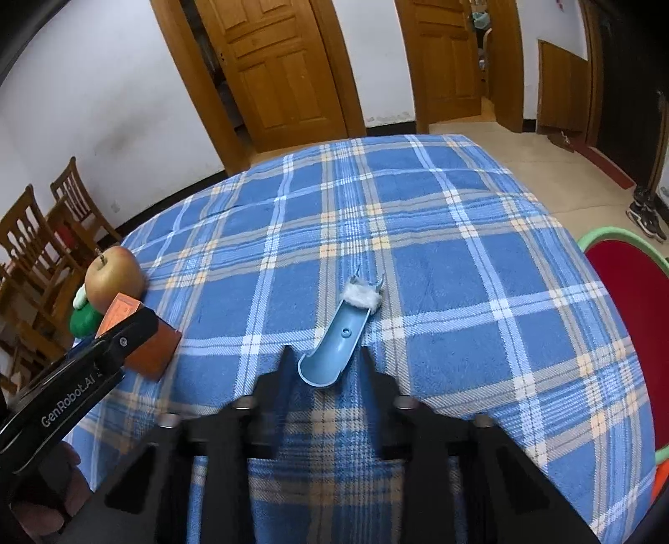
**The surface at (443, 142) is less than 16cm from camera, true? Answer yes or no.**
No.

**At what distance from the camera does the surface at (248, 370) appear, in centimeters?**
14.0

**Give the depth of the surface at (300, 84) relative to the camera. I need it in centimeters.**
138.0

**How far are the surface at (341, 492) and the surface at (361, 111) from each other, in centimeters?**
175.6

**Estimate the distance between the camera and the surface at (173, 149). I need it in centimeters.**
136.1

